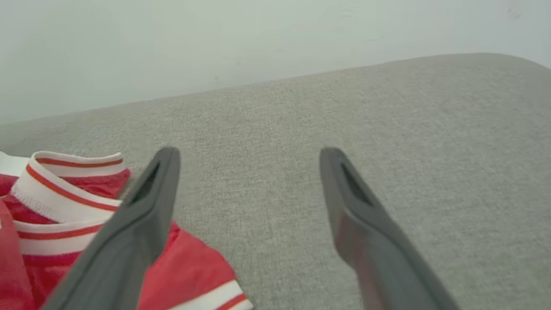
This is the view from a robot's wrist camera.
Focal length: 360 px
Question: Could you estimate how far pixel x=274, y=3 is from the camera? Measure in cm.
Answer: 51.4 cm.

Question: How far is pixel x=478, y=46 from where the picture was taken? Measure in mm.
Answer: 594 mm.

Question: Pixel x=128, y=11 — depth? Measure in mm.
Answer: 491 mm.

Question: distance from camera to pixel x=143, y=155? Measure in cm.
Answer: 28.6 cm.

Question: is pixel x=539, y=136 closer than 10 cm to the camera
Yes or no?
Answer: No.

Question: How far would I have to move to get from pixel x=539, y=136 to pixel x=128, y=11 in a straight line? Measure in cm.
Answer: 50.5 cm.

